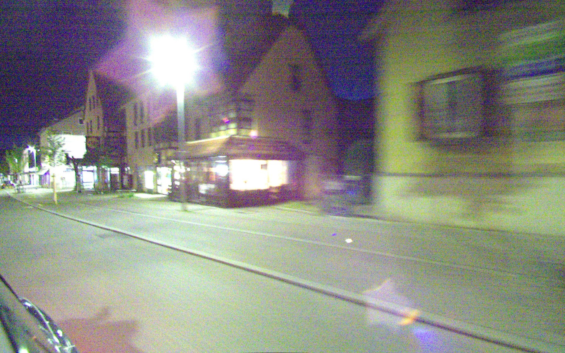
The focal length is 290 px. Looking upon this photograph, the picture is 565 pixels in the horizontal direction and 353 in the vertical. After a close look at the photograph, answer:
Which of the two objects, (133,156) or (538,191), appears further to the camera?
(133,156)

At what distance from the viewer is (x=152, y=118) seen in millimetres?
25785

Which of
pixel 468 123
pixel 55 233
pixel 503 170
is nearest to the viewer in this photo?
pixel 503 170

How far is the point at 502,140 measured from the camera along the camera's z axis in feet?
21.1

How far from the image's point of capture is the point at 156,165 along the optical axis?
23.8m

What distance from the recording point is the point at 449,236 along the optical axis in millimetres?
6654

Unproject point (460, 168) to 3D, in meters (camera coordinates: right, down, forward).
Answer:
(4.32, -0.15, 6.94)

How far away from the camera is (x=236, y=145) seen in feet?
46.8

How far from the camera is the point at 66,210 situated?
1627cm

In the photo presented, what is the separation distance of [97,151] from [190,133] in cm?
1078

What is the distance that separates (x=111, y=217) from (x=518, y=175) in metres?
13.8

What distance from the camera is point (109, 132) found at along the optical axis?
32.9m

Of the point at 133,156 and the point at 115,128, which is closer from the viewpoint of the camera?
the point at 133,156

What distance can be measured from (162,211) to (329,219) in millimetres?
8728

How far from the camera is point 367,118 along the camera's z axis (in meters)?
38.6

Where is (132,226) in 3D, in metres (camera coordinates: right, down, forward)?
(-4.93, 1.66, 9.96)

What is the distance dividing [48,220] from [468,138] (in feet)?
51.5

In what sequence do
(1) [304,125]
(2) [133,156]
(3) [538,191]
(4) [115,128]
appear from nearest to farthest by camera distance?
1. (3) [538,191]
2. (1) [304,125]
3. (2) [133,156]
4. (4) [115,128]

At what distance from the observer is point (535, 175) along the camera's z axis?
6118 mm

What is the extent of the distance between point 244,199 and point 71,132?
46.4m

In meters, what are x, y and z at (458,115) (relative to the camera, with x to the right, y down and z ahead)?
(4.44, -1.45, 7.24)

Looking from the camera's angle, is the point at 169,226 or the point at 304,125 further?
the point at 304,125

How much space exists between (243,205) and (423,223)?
335 inches
